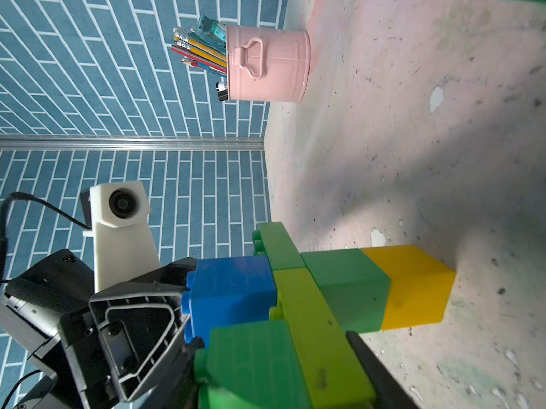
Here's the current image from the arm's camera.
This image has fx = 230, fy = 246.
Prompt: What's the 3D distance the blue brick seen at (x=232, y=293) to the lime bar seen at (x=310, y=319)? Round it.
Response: ~4 centimeters

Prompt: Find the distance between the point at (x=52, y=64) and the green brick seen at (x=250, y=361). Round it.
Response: ~83 centimeters

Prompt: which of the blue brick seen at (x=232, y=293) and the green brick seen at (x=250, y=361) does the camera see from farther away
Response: The blue brick

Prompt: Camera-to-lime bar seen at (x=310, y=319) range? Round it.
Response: ~8 centimeters

